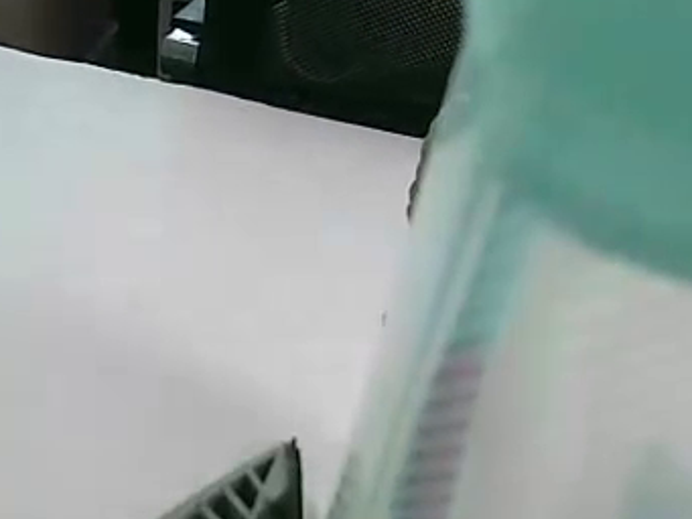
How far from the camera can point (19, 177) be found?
380 mm

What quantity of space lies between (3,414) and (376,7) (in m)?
0.43

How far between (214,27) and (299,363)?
417mm

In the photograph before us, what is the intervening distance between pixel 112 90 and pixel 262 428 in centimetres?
21.9

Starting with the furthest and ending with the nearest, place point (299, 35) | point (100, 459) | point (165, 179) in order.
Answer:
point (299, 35) > point (165, 179) > point (100, 459)

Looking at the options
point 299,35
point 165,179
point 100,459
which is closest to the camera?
point 100,459

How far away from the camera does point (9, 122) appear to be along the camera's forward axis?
0.41 meters

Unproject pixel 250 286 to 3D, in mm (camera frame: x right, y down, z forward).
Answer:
(-37, 11, 353)

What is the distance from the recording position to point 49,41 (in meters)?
1.20

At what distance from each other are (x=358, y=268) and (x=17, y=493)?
163 millimetres

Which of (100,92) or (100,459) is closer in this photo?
(100,459)

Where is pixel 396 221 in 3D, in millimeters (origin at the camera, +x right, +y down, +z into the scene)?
(23, -17, 406)

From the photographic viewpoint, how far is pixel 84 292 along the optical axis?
0.33 meters

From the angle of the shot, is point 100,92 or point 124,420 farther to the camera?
point 100,92

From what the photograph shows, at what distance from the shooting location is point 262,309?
0.34 meters

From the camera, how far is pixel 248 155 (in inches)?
16.72

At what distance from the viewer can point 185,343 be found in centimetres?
32.3

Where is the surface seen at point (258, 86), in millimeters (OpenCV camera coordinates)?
(-66, -132, 699)

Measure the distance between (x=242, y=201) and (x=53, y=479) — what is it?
161 millimetres

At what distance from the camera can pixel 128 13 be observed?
1454mm

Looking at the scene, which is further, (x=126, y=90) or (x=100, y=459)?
(x=126, y=90)

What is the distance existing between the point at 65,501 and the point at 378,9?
44.9 centimetres

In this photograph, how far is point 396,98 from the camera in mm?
666
